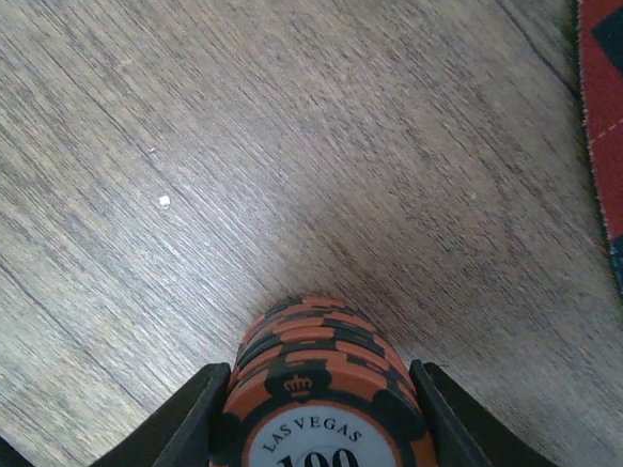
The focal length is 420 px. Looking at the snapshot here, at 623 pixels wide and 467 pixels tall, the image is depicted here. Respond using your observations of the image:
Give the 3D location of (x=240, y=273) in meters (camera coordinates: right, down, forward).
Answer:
(-0.018, 0.010, 0.109)

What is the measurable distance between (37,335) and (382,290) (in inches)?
3.84

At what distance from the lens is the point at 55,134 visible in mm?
107

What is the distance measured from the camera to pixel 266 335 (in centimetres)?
9.3

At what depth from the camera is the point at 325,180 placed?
10.3cm

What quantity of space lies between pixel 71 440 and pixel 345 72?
5.14 inches

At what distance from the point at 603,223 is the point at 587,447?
0.061 metres

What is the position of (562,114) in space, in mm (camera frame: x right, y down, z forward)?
(58, -28, 96)

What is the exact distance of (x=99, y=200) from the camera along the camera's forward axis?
0.357ft

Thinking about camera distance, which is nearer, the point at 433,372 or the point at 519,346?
the point at 433,372

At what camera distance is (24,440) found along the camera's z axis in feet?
0.408

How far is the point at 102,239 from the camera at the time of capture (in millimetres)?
111

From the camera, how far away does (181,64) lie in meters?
0.101

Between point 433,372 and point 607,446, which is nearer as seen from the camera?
point 433,372

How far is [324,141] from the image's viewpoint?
102 millimetres

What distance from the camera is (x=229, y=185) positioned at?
0.346ft

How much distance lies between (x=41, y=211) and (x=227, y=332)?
5.9 centimetres

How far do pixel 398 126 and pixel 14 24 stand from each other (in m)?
0.098

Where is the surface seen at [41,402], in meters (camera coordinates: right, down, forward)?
(-0.080, 0.050, 0.121)

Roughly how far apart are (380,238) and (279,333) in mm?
35
